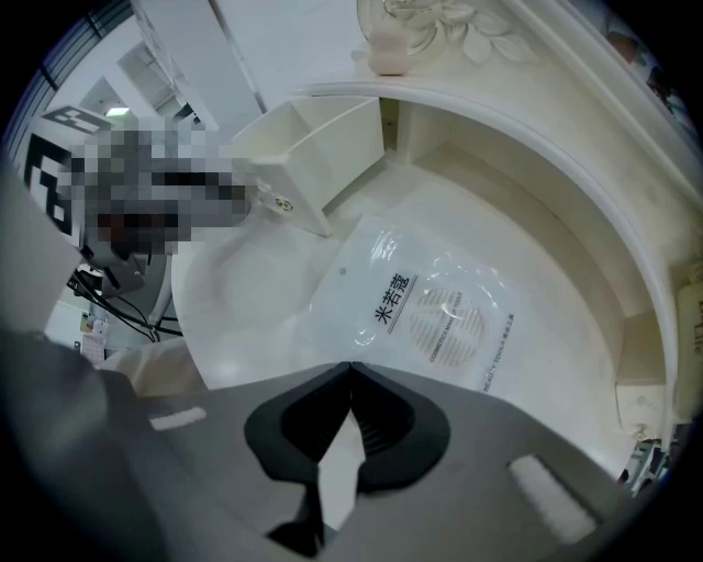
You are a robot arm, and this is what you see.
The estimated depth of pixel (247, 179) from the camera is 9.7 centimeters.
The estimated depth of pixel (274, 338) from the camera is 11.4 centimeters.
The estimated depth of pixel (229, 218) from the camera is 11.5 centimeters.
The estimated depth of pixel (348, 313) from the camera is 11.1 centimeters.
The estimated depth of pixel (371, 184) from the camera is 15.6 centimeters.
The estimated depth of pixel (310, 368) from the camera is 10.2 centimeters.
